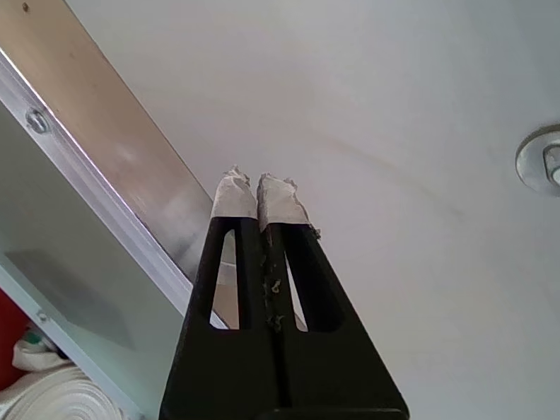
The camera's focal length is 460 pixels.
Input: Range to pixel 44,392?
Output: 62.6 cm
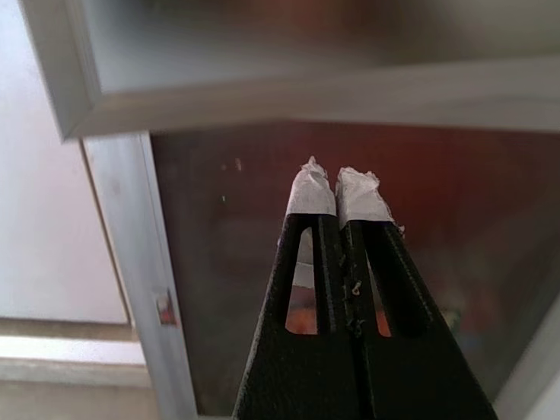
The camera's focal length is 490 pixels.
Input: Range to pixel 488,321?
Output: 72.0 cm
